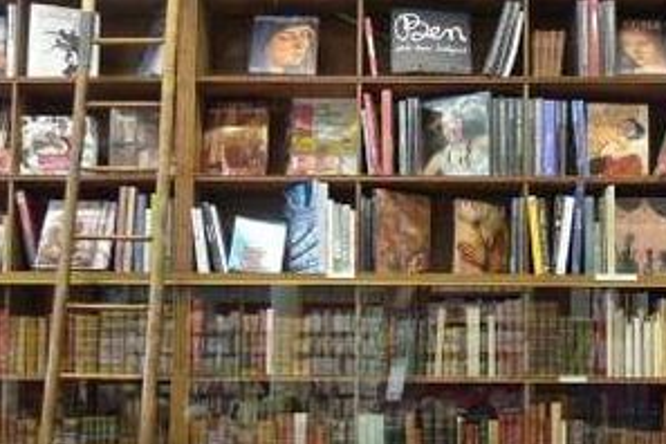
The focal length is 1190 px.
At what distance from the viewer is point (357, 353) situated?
4560mm

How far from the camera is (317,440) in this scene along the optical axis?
14.9 feet

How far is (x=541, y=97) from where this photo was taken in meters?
4.83

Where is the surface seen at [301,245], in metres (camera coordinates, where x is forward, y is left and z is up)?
(4.79, 0.12, -0.09)

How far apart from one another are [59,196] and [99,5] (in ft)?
2.69

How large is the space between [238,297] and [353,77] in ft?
3.26

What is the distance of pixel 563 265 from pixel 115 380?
1.80m

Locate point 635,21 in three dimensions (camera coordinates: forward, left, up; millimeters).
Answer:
(4892, -1253, 832)

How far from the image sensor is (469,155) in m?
4.75

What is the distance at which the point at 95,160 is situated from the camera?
16.2 feet

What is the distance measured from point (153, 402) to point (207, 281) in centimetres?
50

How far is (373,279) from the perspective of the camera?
460 centimetres

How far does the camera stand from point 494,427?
179 inches

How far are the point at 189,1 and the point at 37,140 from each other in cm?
85

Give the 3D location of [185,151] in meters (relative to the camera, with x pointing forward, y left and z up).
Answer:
(4.79, 0.58, 0.28)

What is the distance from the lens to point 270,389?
4.57 meters

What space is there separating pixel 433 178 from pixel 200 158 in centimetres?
96

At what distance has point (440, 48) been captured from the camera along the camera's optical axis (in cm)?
485
